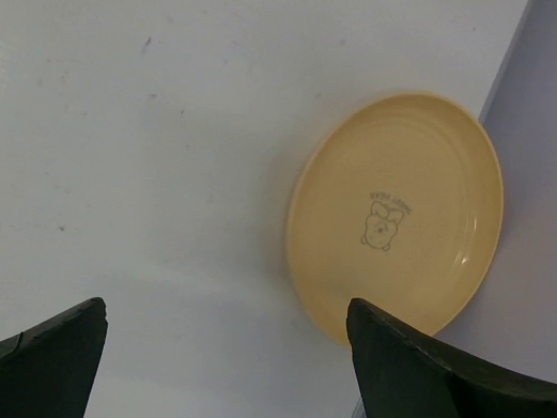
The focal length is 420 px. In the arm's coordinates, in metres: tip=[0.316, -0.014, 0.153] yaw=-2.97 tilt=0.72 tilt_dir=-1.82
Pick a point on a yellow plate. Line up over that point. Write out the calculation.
Yellow plate: pixel (398, 202)
Spot straight below the gripper: (162, 236)
Error right in the image ≈ 0.191 m
Error up in the image ≈ 0.015 m
Image right, in the arm's axes = (cos(yaw), sin(yaw)) = (cos(-2.97), sin(-2.97)) = (-0.985, -0.171)
Image up, in the arm's axes = (-sin(yaw), cos(yaw)) = (0.171, -0.985)
Move = error right × image right + error up × image up = 0.191 × (-0.985, -0.171) + 0.015 × (0.171, -0.985) = (-0.186, -0.047) m
Goal = tip + move = (0.316, -0.014) + (-0.186, -0.047) = (0.130, -0.061) m
Length of the move = √((-0.186)² + (-0.047)²) = 0.192 m
Lined up before moving (within 0.02 m)? 0.192 ≥ 0.02, so no
